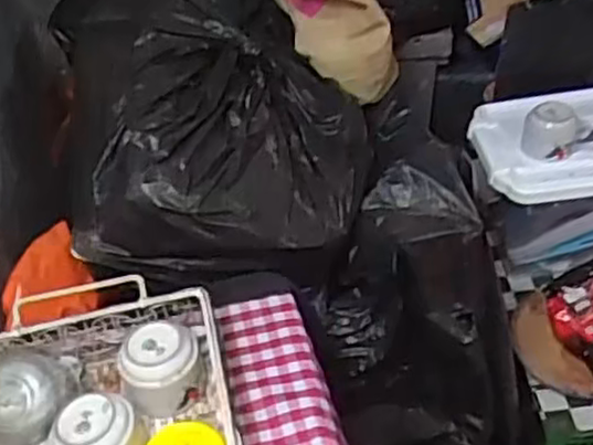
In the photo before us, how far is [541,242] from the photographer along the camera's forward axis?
129.1 centimetres

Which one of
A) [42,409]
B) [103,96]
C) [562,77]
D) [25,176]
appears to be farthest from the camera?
[562,77]

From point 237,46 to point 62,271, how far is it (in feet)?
1.225

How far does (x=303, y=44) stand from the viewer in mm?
1087

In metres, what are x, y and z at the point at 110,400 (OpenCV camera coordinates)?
(-0.170, 0.162, 0.717)

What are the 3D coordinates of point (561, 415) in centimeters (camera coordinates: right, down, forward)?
(38.2, 27.9, 115.3)

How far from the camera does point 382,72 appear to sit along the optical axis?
1.117 metres

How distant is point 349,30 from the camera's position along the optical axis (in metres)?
1.079

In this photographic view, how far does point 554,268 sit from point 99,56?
81.4 cm

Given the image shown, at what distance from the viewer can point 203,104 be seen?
0.913 metres

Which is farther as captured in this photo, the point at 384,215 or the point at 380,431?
the point at 380,431

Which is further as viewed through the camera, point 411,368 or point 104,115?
point 411,368

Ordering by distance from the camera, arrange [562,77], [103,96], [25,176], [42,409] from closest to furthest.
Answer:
[42,409] → [103,96] → [25,176] → [562,77]

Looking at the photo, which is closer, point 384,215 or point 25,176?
point 384,215

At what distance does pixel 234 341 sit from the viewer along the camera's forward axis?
0.842 meters

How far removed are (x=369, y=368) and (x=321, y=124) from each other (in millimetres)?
317

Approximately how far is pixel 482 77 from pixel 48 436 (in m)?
1.043

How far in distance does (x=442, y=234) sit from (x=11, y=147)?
670 millimetres

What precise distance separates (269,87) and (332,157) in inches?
4.60

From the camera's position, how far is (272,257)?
0.897 metres

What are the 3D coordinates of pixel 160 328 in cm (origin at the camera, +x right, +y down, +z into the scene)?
(-13.4, 10.4, 77.3)

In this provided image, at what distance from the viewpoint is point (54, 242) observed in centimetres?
104.0

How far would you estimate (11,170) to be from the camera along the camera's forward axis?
1185 millimetres
